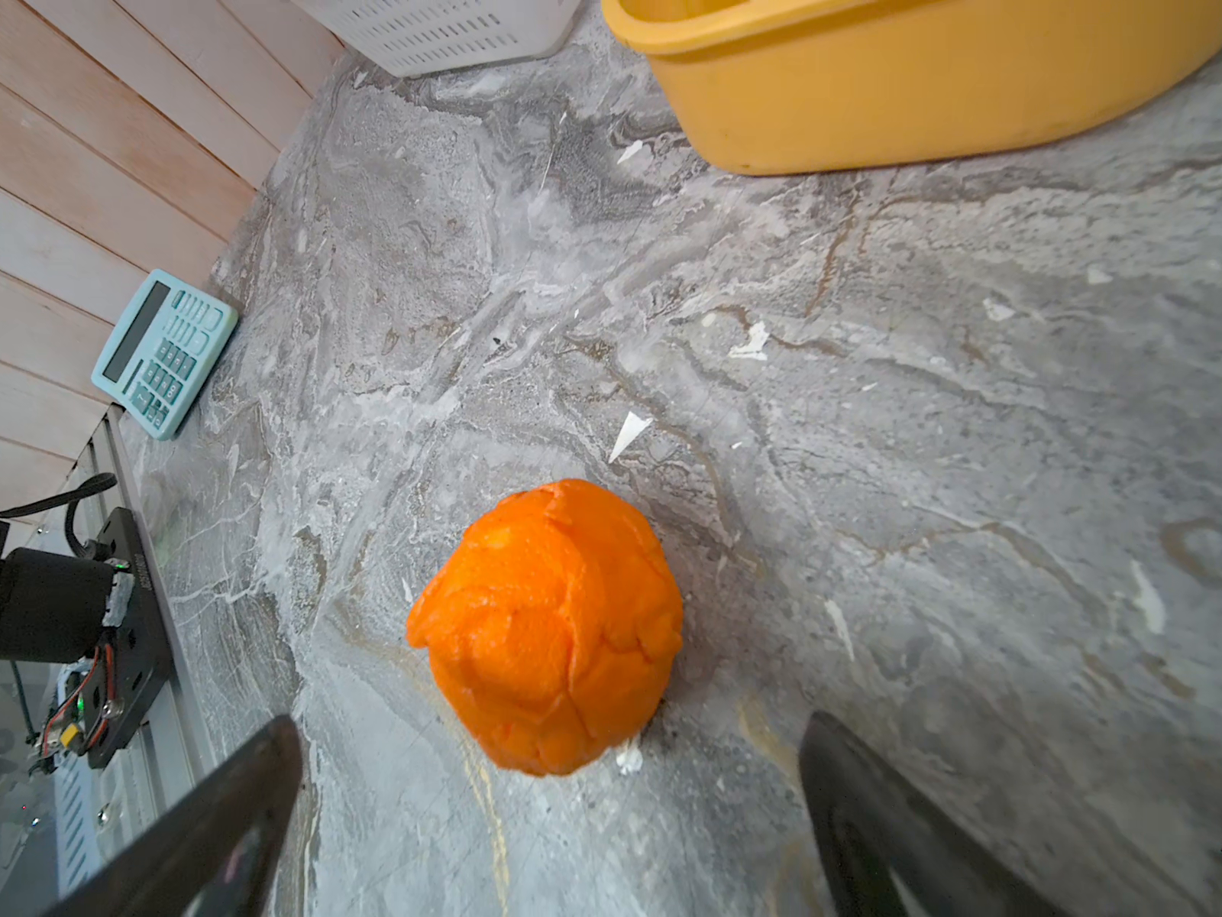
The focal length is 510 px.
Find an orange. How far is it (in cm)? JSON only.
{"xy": [547, 616], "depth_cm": 10.5}
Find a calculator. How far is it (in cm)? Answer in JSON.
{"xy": [175, 326], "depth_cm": 45.8}
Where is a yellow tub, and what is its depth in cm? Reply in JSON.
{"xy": [801, 84], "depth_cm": 13.8}
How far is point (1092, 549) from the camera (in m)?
0.107
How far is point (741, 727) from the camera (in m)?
0.131
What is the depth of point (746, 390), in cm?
16.3
